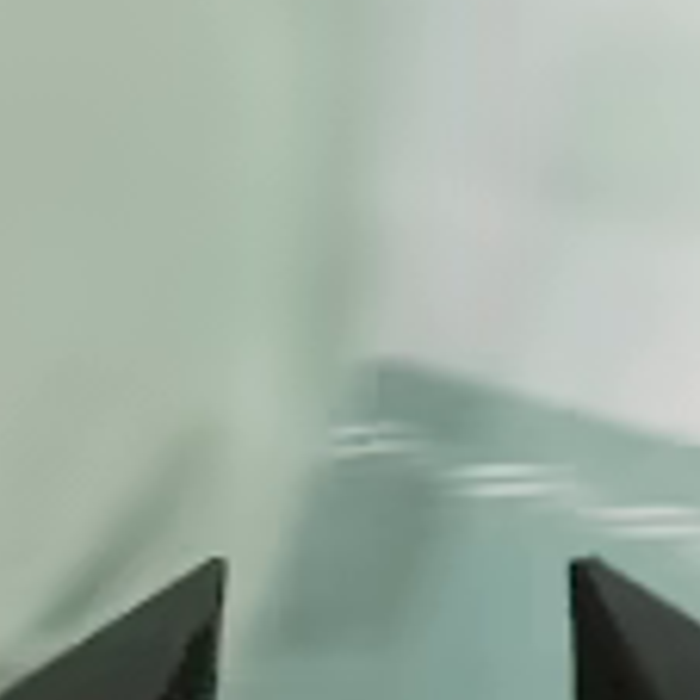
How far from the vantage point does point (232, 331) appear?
33.3cm

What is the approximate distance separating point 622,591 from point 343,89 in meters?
0.171

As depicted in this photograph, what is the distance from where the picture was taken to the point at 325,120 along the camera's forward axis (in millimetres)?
323

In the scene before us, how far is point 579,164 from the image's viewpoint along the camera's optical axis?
12.24 inches

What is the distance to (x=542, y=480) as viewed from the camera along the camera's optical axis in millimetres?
321

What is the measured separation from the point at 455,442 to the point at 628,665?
0.162 meters

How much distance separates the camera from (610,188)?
0.310 meters

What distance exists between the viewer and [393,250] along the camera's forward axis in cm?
32.2

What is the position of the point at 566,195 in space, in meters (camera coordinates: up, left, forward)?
(0.034, -0.048, 0.312)

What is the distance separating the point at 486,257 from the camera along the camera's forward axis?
318 millimetres

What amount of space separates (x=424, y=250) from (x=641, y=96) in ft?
0.193

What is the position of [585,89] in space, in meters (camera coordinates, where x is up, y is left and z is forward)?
(0.057, -0.052, 0.309)

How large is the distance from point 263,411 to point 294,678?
0.065 meters

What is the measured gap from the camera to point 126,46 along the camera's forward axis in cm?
33.2

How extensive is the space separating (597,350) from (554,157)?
0.044 meters

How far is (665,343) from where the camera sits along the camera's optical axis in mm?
311

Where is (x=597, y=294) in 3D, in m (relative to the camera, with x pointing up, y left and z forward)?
(0.012, -0.055, 0.313)

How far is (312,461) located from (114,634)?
169 mm
